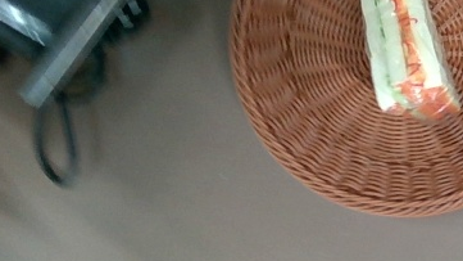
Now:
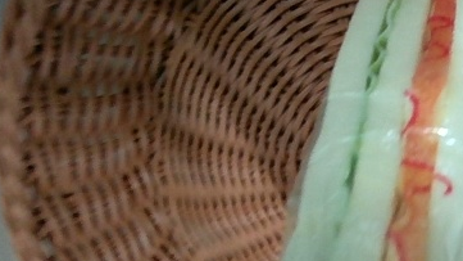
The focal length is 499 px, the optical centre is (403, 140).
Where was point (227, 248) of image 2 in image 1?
[347, 121]
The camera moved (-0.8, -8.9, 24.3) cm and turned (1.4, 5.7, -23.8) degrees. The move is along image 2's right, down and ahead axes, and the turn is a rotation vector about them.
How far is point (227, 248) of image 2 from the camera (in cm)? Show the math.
Same point in image 1: (347, 121)
Lens distortion: small
Corrected for the turn = (347, 121) rotated by (-1.4, -5.7, 23.8) degrees = (308, 101)
Disparity in y = 101 - 248 = -147 px
Pixels from centre = 101 - 140 = -39 px
Depth = (focal length * move down - pixels from centre * move ahead) / disparity = (499 * (-8.9) - (-39) * 24.3) / (-147) = (-4441.1 - (-947.7)) / (-147) = -3493.4 / (-147) = 23.8 cm
